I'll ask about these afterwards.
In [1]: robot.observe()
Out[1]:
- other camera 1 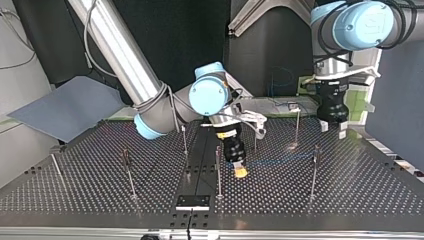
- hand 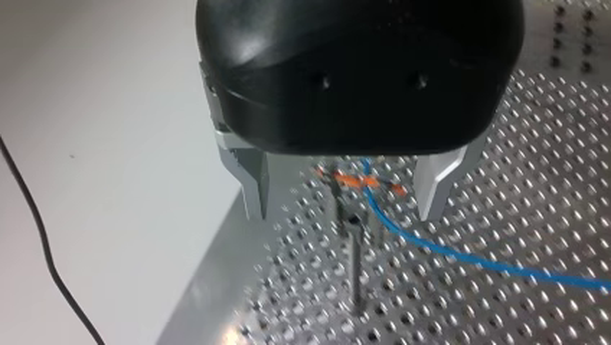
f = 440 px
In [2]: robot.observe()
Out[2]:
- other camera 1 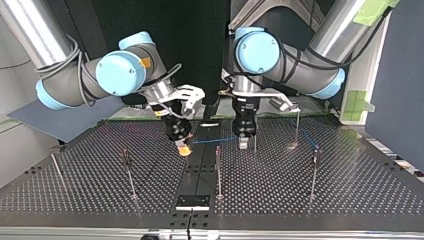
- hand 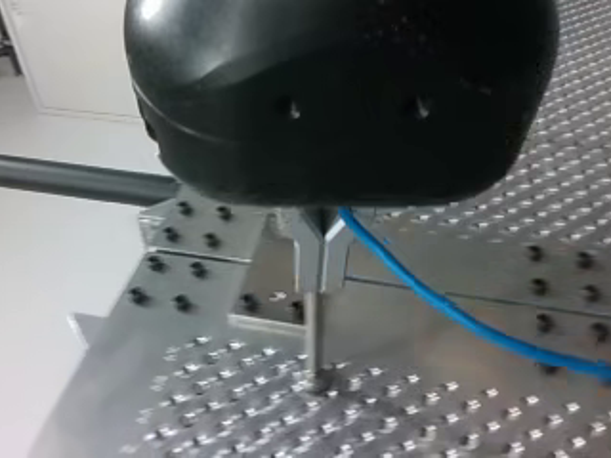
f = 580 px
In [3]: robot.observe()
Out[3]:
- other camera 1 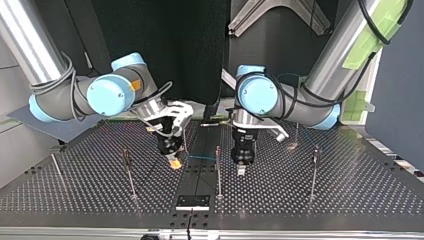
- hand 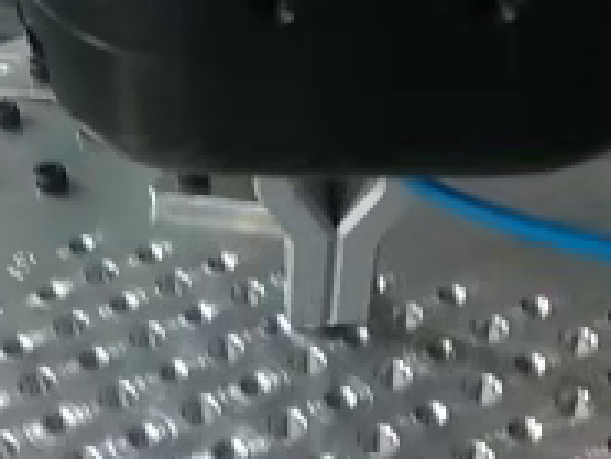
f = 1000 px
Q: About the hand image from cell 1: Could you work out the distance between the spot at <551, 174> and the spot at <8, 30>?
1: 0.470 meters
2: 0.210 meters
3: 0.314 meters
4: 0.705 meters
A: 4
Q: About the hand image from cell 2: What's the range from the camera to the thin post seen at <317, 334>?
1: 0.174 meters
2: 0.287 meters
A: 2
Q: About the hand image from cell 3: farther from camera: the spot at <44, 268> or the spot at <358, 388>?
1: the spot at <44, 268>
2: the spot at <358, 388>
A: 1
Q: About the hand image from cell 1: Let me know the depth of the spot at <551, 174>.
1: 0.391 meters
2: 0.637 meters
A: 1
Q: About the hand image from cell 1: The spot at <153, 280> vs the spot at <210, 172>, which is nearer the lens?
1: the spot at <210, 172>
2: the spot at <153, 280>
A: 2
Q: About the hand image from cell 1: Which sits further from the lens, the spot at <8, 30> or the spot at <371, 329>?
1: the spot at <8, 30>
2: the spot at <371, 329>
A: 1
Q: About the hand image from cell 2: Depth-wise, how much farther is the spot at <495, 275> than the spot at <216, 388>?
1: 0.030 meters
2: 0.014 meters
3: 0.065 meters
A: 3
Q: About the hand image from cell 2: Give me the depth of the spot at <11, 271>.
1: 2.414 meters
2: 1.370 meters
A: 2
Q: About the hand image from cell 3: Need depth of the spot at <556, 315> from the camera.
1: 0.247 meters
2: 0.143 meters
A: 1
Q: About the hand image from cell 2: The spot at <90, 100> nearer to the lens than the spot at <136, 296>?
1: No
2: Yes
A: 1
